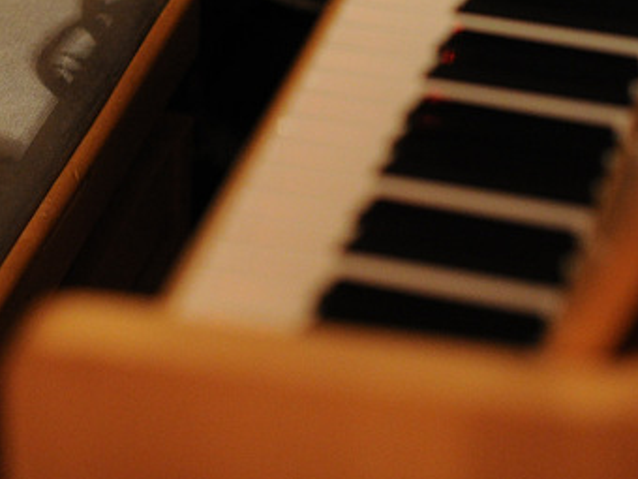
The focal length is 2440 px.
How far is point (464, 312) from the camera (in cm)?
108.0
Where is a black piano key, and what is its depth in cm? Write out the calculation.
Location: (428, 314)
Edges: (321, 299), (545, 331)
Apparent size = √((545 - 321)² + (331 - 299)²) = 226 px
Real size ≈ 10.0 cm
Depth = focal length · real size / apparent size = 2440 · 10.0 / 226 = 108.0 cm
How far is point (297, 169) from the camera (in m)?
1.13
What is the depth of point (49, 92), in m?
1.44
